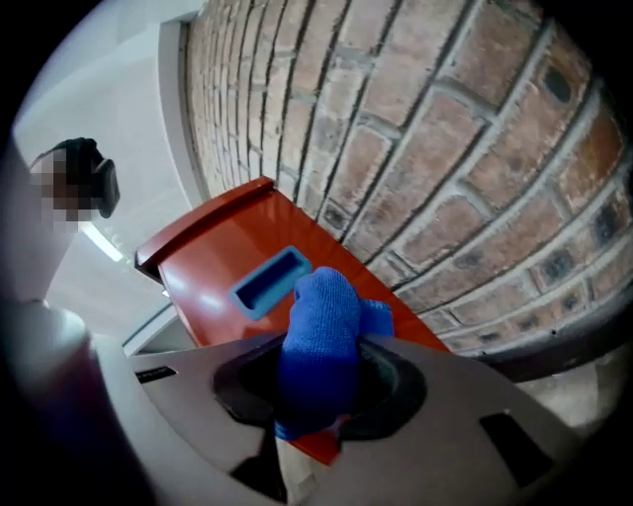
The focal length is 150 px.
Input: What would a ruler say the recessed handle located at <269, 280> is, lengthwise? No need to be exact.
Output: 0.08m
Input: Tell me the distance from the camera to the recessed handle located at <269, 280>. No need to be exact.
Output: 0.14m
